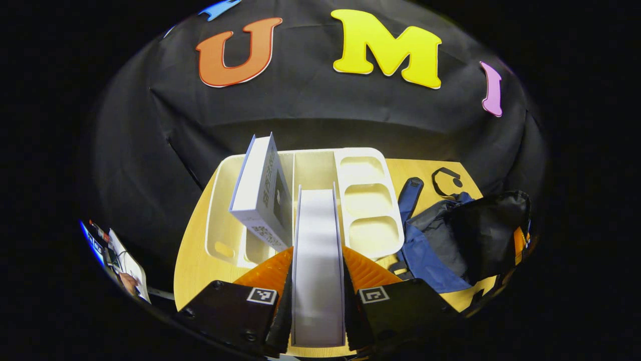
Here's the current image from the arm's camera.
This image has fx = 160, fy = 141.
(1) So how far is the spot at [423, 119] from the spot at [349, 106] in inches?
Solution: approximately 10.5 inches
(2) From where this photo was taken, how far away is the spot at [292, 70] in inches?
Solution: approximately 12.9 inches
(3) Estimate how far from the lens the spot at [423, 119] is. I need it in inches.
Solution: approximately 16.3 inches
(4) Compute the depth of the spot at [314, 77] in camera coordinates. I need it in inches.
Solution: approximately 13.8 inches
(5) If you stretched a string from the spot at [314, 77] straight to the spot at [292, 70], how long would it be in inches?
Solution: approximately 2.7 inches
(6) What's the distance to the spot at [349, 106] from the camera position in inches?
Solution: approximately 16.4 inches
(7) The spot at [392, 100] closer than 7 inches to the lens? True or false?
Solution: false
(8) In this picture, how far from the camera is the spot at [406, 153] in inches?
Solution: approximately 21.4 inches
